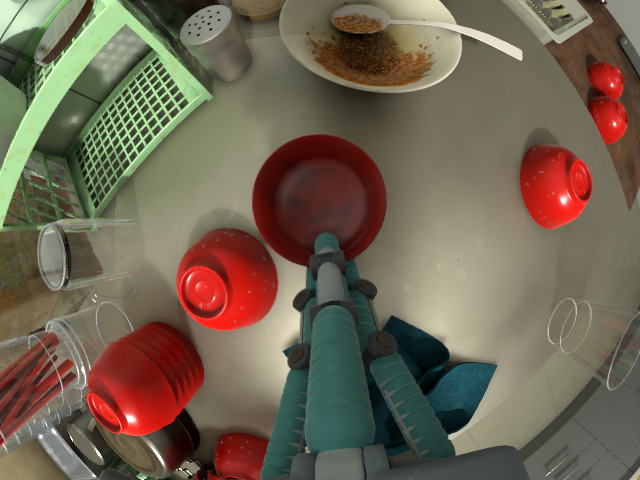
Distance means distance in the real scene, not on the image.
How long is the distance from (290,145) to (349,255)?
8.4 centimetres

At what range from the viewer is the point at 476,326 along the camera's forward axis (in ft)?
0.80

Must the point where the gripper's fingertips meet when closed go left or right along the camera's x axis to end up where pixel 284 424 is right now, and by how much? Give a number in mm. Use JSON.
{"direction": "left", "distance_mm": 21}

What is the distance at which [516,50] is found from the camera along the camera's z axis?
153mm

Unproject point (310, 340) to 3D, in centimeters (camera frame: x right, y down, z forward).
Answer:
(-0.5, 4.8, 11.8)

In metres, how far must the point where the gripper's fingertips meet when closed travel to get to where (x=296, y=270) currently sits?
0.08

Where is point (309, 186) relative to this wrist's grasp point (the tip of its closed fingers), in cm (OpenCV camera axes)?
(-1.5, -5.6, 1.8)

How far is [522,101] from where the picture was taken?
225 millimetres

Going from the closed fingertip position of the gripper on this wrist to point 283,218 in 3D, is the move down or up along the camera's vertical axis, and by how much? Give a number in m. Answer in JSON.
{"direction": "up", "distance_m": 0.032}

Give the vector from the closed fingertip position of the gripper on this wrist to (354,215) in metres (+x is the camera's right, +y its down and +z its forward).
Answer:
(0.019, -0.034, 0.016)

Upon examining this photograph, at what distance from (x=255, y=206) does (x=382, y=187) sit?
0.281ft

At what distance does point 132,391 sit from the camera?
0.16 metres

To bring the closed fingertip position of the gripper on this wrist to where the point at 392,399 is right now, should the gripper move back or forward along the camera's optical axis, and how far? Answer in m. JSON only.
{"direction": "back", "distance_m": 0.083}

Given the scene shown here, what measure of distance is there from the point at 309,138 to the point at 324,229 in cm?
6.7

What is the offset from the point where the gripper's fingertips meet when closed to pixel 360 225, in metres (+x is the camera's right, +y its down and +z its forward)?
(0.023, -0.026, 0.012)

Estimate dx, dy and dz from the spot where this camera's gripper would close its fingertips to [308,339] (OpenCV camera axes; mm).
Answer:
(-12, 32, -56)

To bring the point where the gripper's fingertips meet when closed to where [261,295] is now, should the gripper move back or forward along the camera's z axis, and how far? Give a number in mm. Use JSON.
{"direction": "forward", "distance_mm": 47}

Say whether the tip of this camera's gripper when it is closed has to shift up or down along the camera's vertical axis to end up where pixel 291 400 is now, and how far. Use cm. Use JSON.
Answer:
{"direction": "down", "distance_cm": 5.3}

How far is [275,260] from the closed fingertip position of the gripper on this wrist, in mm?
90

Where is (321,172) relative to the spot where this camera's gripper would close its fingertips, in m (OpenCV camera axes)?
(-0.006, -0.067, 0.017)
